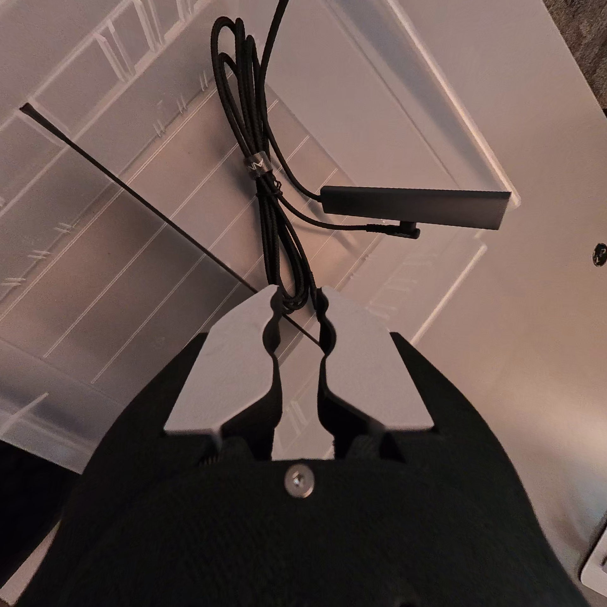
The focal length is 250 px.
more distant of the dark flat hub at pixel (417,207) / pixel (312,337) = Pixel (312,337)
the dark flat hub at pixel (417,207)–pixel (312,337) distance = 5.1 in
greater camera distance (the angled black plug at pixel (407,231), pixel (50,76)) = The angled black plug at pixel (407,231)
d(the angled black plug at pixel (407,231), pixel (227,155)) = 5.8 in
farther one between pixel (86,404) and pixel (535,437) = Pixel (535,437)
camera-to-thin dark divider at pixel (140,198) distance = 6.9 in
depth at pixel (284,71) = 7.9 in
